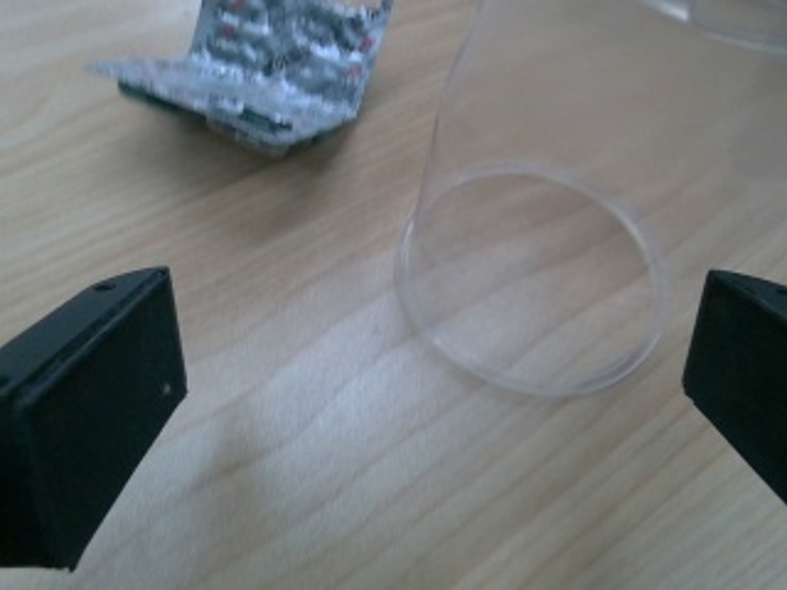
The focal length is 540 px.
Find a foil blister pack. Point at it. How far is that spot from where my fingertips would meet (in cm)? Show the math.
Where the fingertips would meet: pixel (448, 304), depth ≈ 11.2 cm
Foil blister pack: pixel (271, 74), depth ≈ 16.0 cm
Ahead = object depth − fingertip depth = 16.0 − 11.2 = 4.8 cm
Right of the fingertips ≈ -4.9 cm
Down from the fingertips ≈ -6.8 cm
Straight-line distance = √(ahead² + right² + down²) = √(4.8² + (-4.9)² + (-6.8)²) = 9.7 cm
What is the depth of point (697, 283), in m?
0.144
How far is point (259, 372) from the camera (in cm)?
12.6
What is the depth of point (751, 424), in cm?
7.9
